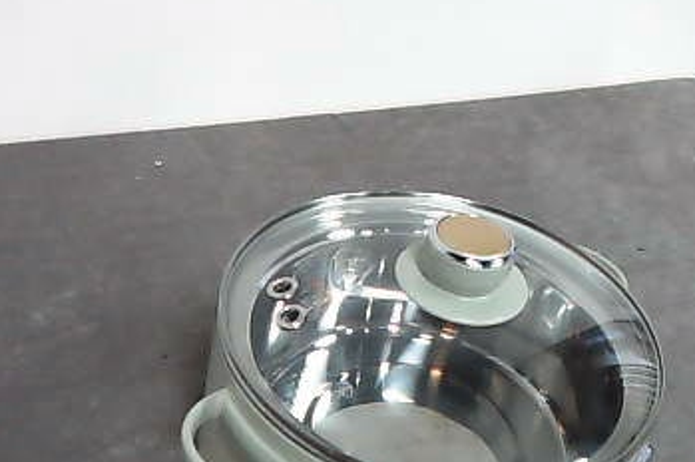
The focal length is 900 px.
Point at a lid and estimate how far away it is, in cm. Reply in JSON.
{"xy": [427, 389], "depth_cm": 58.2}
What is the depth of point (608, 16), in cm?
101.4
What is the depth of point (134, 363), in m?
0.597
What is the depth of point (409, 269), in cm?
44.4
